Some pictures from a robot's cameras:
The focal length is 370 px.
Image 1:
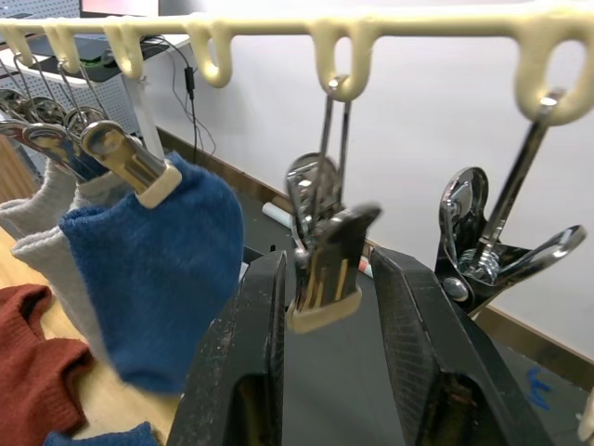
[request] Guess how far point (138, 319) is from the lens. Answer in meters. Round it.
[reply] 0.19m.
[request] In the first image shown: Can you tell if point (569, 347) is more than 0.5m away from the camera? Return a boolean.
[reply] True
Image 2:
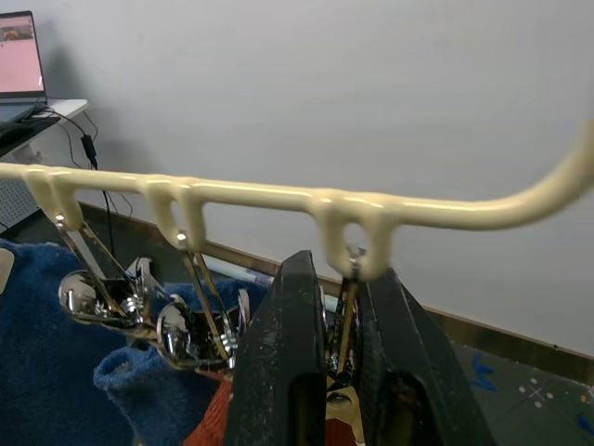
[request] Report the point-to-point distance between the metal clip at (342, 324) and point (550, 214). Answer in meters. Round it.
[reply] 0.05m.
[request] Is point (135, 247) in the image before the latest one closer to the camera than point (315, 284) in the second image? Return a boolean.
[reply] False
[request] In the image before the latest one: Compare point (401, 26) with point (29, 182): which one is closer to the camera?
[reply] Point (401, 26).
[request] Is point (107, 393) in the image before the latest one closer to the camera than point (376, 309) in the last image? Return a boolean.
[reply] False
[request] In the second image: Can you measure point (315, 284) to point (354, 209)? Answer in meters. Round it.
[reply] 0.02m.
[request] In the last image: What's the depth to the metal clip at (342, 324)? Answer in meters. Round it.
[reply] 0.08m.
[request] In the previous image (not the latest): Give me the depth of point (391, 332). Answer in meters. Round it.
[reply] 0.08m.
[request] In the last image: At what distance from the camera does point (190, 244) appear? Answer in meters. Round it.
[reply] 0.08m.
